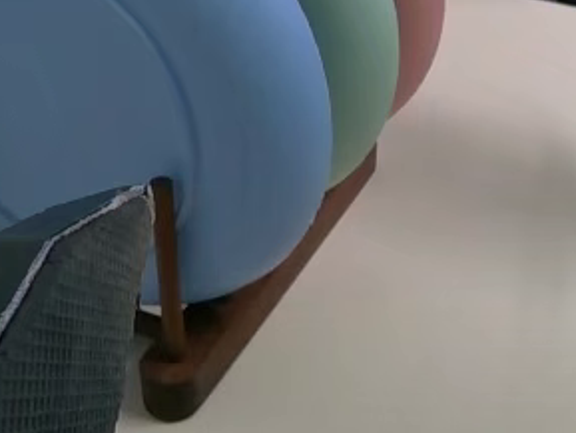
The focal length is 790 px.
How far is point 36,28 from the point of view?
246 millimetres

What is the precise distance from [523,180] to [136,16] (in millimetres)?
284

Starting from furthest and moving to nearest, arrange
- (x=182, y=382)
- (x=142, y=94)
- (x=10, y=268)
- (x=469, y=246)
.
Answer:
(x=469, y=246), (x=182, y=382), (x=142, y=94), (x=10, y=268)

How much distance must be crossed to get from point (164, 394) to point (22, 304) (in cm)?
23.0

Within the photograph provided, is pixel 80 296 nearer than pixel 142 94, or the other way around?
pixel 80 296

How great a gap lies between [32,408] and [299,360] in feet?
0.865

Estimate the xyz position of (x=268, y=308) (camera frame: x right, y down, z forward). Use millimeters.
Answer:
(-8, 38, 340)

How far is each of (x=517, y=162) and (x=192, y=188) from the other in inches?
10.46

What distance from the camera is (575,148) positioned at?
474mm

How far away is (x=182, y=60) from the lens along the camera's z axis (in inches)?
9.00

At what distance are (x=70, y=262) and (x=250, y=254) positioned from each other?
19.1 centimetres

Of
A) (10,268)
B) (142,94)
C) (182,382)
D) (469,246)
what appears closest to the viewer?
(10,268)

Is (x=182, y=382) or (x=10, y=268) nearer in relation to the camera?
(x=10, y=268)

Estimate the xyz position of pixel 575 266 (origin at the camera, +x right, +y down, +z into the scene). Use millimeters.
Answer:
(140, 25, 379)

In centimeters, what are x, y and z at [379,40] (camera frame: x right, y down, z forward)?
(3.5, -6.7, 29.4)

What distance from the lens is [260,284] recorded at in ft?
1.108

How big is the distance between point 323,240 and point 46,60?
7.07 inches

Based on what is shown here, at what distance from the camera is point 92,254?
0.277ft

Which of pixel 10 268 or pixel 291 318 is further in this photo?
pixel 291 318

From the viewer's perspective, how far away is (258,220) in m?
0.259

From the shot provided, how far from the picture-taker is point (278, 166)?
0.806 feet

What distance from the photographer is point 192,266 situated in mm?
276

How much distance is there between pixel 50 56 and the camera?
0.819ft
